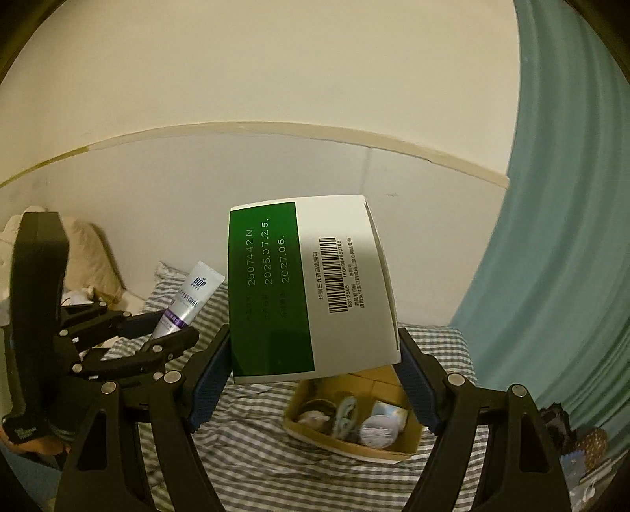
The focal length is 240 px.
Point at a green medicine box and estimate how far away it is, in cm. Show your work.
Position in the image: (306, 287)
Opposite edges: (228, 296), (389, 279)
Apparent size = √((389 - 228)² + (296 - 279)²) = 162 px
Actual size ≈ 7.2 cm
Depth = focal length × actual size / apparent size = 240 × 7.2 / 162 = 10.7 cm
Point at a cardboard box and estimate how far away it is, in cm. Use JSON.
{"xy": [354, 445], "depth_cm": 27.3}
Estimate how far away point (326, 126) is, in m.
0.418
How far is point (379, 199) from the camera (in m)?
0.472
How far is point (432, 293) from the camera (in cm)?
55.5
